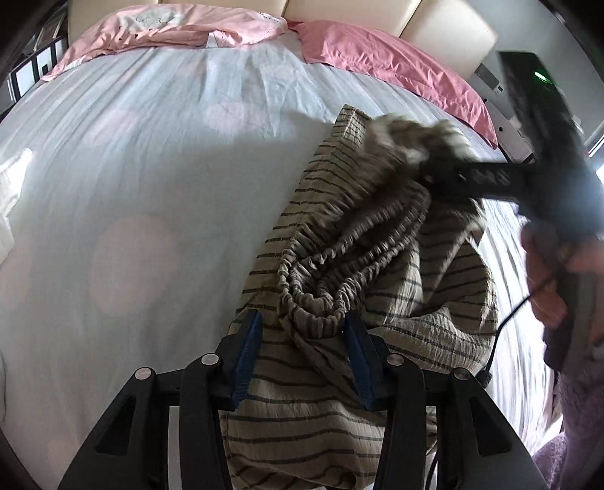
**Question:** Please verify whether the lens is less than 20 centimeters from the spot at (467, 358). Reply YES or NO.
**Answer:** YES

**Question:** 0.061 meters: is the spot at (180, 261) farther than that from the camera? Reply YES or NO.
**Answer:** YES

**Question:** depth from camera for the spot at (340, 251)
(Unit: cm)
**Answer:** That's 12.8 centimeters.

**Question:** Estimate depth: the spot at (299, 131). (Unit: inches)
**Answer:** Approximately 8.1 inches.

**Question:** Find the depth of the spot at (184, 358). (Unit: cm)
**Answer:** It's 9.9 centimeters away.

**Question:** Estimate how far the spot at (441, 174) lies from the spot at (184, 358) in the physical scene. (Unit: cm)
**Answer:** Best guess: 20.9 centimeters.

